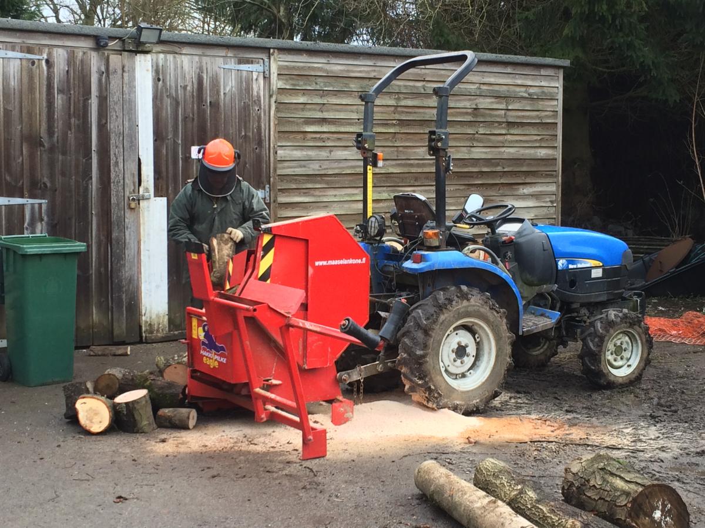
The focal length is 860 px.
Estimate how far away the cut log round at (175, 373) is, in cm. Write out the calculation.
Edge pixels: (162, 374), (188, 374)
Actual span ≈ 18.7 cm
Apparent span = 188 − 162 = 26 px
Distance from the camera = focal length × actual span / apparent span = 860 × 18.7 / 26 = 618.5 cm
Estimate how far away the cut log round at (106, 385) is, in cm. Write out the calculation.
Edge pixels: (106, 372), (106, 397)
Actual span ≈ 16.5 cm
Apparent span = 397 − 372 = 25 px
Distance from the camera = focal length × actual span / apparent span = 860 × 16.5 / 25 = 567.6 cm
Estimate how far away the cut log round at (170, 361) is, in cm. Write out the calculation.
Edge pixels: (155, 365), (187, 361)
Actual span ≈ 24.6 cm
Apparent span = √((187 − 155)² + (365 − 361)²) = 32 px
Distance from the camera = focal length × actual span / apparent span = 860 × 24.6 / 32 = 661.1 cm
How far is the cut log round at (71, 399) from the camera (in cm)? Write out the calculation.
Edge pixels: (75, 380), (75, 421)
Actual span ≈ 26.2 cm
Apparent span = 421 − 380 = 41 px
Distance from the camera = focal length × actual span / apparent span = 860 × 26.2 / 41 = 549.6 cm
